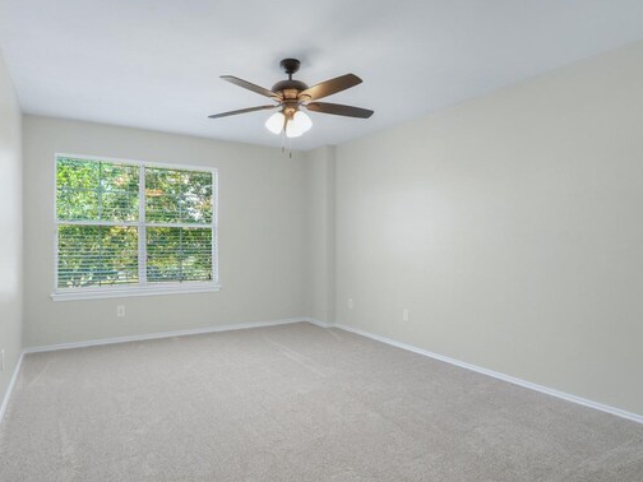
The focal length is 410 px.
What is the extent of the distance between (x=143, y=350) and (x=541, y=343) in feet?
12.4

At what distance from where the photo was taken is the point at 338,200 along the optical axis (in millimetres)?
5622

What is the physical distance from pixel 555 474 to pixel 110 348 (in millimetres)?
4048

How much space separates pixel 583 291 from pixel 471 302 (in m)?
0.96

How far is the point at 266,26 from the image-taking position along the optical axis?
2496mm

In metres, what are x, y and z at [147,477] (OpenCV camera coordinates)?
(-0.88, 1.19, 2.00)

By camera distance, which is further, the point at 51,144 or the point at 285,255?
the point at 285,255

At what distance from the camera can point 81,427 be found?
248 centimetres

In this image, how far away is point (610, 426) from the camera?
278 cm

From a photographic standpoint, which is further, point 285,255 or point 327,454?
point 285,255

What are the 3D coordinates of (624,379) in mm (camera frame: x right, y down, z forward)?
(2054, 942, 2953)

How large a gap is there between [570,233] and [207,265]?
392cm

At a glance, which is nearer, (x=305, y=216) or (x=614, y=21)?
(x=614, y=21)

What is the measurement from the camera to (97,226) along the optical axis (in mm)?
4427

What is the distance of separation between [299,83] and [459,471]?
249 cm

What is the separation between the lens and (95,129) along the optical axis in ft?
14.4

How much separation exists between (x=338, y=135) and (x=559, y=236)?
9.06 feet

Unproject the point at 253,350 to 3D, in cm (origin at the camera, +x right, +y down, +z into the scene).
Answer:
(-74, 117, 435)

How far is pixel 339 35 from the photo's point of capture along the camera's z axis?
265 cm

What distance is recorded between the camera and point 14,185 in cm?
335

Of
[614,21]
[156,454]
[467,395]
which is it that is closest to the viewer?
[156,454]

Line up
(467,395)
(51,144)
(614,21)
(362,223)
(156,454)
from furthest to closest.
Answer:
(362,223) > (51,144) > (467,395) > (614,21) > (156,454)

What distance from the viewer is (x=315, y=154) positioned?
19.0 ft
